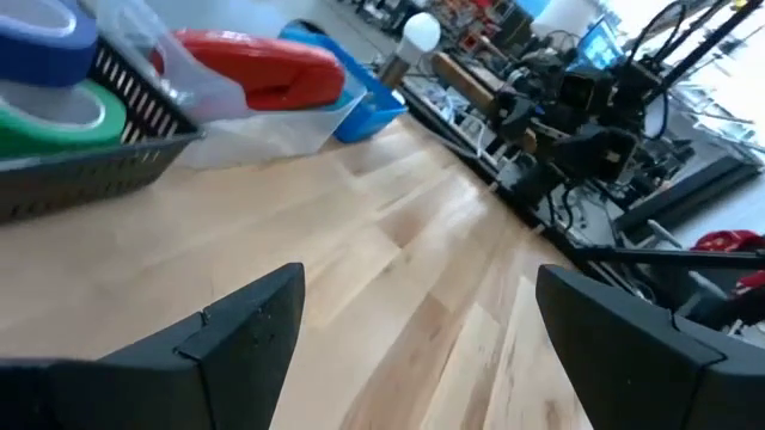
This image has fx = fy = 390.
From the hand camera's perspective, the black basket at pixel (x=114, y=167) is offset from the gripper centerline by 1.1 cm up.
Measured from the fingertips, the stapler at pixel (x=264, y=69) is 28.4 cm away.
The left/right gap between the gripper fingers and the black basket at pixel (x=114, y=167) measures 15.6 cm to the left.
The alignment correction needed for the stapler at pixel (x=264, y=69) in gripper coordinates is 11.3 cm to the left and 6.3 cm up.
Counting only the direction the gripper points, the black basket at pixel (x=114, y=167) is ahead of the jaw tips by 10.6 cm.
